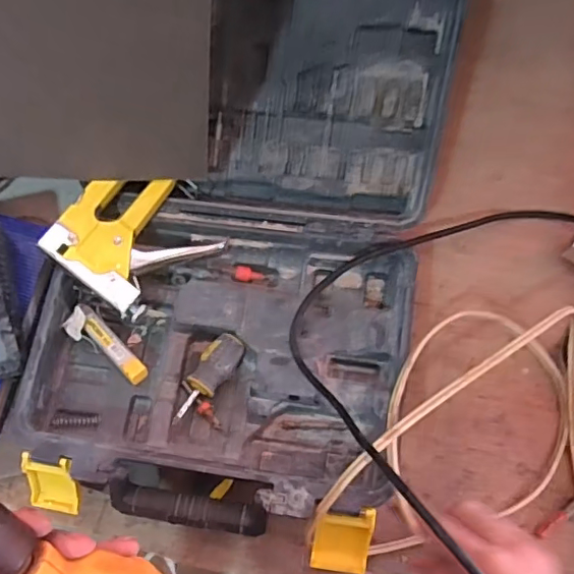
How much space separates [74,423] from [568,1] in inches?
26.70

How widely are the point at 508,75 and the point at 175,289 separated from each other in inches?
16.61

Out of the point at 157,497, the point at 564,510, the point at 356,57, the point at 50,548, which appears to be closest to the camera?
the point at 50,548

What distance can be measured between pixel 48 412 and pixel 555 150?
578mm

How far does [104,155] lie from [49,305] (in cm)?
14.4

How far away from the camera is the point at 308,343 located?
20.97 inches

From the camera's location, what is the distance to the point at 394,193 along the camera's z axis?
1.966 feet

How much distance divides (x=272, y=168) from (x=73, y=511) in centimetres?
38.5

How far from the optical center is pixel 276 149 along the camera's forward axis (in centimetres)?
60.8

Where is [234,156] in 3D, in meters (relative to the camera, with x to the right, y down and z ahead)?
(-0.057, -0.123, 0.609)

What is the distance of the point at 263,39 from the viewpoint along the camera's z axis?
60.6 centimetres

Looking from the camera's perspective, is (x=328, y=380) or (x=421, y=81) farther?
(x=421, y=81)

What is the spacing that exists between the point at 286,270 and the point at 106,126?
208mm

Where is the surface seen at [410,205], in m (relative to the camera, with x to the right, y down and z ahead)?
(0.112, -0.070, 0.594)

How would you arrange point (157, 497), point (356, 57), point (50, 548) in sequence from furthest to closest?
point (356, 57), point (157, 497), point (50, 548)

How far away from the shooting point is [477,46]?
71.1cm

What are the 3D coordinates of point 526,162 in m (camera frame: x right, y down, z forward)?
(0.240, -0.117, 0.672)

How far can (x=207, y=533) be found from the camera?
513mm

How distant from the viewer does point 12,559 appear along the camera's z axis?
0.28 meters

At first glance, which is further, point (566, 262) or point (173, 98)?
point (566, 262)

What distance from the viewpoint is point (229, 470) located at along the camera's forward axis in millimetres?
455

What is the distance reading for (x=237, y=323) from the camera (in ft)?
1.77

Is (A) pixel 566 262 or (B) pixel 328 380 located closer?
(B) pixel 328 380
